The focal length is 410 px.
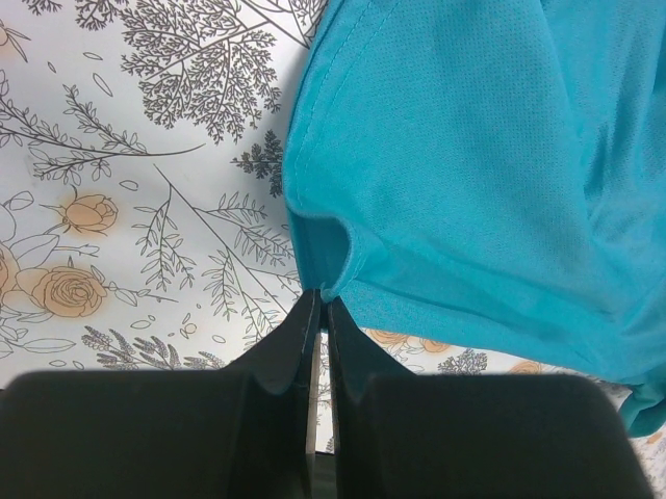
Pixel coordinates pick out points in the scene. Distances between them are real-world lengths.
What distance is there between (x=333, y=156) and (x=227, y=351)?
0.12 metres

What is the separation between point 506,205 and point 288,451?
0.623ft

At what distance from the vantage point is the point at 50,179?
159mm

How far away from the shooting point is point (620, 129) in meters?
0.20

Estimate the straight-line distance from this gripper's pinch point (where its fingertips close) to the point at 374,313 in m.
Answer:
0.08

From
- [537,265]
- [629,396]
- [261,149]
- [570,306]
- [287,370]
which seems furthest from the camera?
[629,396]

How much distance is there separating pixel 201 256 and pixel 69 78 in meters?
0.09

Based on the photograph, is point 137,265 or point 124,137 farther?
point 137,265

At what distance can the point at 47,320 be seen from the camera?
0.601ft

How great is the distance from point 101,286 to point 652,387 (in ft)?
1.35

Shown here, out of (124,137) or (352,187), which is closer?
(124,137)

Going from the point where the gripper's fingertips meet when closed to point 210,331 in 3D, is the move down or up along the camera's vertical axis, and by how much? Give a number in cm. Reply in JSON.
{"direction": "down", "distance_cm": 2.3}

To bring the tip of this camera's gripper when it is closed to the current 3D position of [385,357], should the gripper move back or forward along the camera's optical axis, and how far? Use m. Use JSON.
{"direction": "back", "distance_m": 0.062}

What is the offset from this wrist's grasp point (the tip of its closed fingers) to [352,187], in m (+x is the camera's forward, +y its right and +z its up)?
(0.046, 0.014, 0.049)

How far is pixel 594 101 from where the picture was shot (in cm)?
19.5

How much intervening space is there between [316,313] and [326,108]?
99 millimetres

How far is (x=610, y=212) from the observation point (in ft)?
0.73

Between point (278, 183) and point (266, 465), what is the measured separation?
15.4 centimetres

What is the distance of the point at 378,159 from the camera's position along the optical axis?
0.19 metres

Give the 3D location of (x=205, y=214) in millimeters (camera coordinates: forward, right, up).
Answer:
(185, -54, 18)

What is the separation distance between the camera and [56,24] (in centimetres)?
13.8

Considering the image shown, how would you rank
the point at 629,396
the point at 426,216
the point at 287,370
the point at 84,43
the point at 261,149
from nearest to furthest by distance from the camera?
1. the point at 287,370
2. the point at 84,43
3. the point at 261,149
4. the point at 426,216
5. the point at 629,396

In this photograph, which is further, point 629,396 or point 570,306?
point 629,396

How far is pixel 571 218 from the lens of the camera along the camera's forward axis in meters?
0.21

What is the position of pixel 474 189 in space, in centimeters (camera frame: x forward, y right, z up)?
(20.6, 7.5, 3.2)

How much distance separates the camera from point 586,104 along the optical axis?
194mm

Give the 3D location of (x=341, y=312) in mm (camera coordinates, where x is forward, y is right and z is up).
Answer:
(120, 5, -17)
